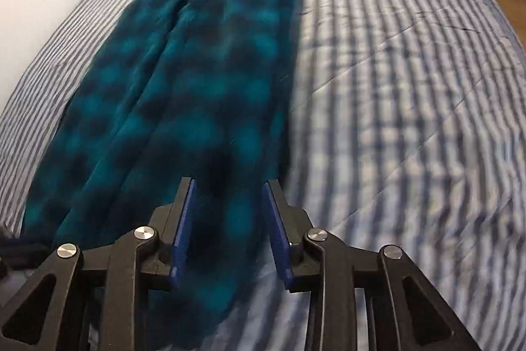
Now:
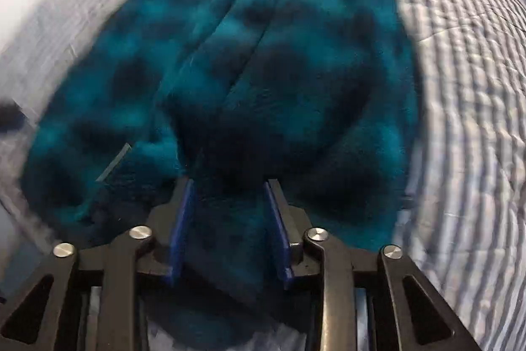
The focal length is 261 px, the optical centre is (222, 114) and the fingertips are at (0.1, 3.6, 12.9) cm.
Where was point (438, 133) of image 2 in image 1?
[318, 189]
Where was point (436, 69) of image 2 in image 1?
[328, 119]
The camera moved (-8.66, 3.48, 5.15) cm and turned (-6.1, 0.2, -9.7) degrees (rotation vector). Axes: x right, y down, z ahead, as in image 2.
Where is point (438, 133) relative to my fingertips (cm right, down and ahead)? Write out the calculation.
In image 1: (318, 189)
Lens distortion: too large to triangulate
Depth ≈ 13.3 cm
Right of the camera ≈ 14.9 cm
Down from the camera ≈ 1.3 cm
From the fingertips = (right, down, depth) − fingertips = (14.9, 1.3, 13.3) − (0.1, 3.6, 12.9) = (14.8, -2.3, 0.4) cm
Would the fingertips close on that exact spot? no
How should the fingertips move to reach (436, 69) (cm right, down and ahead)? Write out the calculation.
In image 1: (328, 119)
Lens distortion: too large to triangulate
Depth ≈ 15.7 cm
Right of the camera ≈ 17.5 cm
Down from the camera ≈ -3.7 cm
From the fingertips = (right, down, depth) − fingertips = (17.5, -3.7, 15.7) − (0.1, 3.6, 12.9) = (17.4, -7.3, 2.8) cm
Would the fingertips close on that exact spot? no
